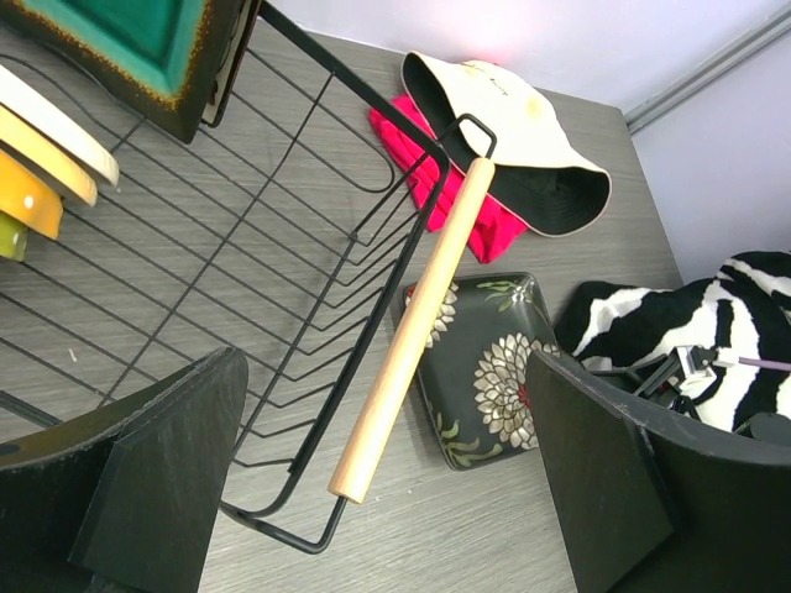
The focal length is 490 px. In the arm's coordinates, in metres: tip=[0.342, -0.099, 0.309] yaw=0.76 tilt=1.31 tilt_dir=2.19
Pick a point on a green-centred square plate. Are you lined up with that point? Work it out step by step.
Green-centred square plate: pixel (157, 52)
Where the gripper would land if it went straight down: (219, 448)
Offset right in the image ≈ -0.102 m
Offset up in the image ≈ 0.289 m
Image right, in the arm's axes = (cos(yaw), sin(yaw)) = (cos(0.76), sin(0.76)) = (0.725, 0.689)
Image up, in the arm's axes = (-sin(yaw), cos(yaw)) = (-0.689, 0.725)
Move = offset right × image right + offset up × image up = -0.102 × (0.725, 0.689) + 0.289 × (-0.689, 0.725) = (-0.273, 0.139) m
Target = tip + move = (0.342, -0.099) + (-0.273, 0.139) = (0.069, 0.040) m
Length of the move = √((-0.273)² + 0.139²) = 0.306 m
Lined up (within 0.02 m)? 0.306 ≥ 0.02, so no
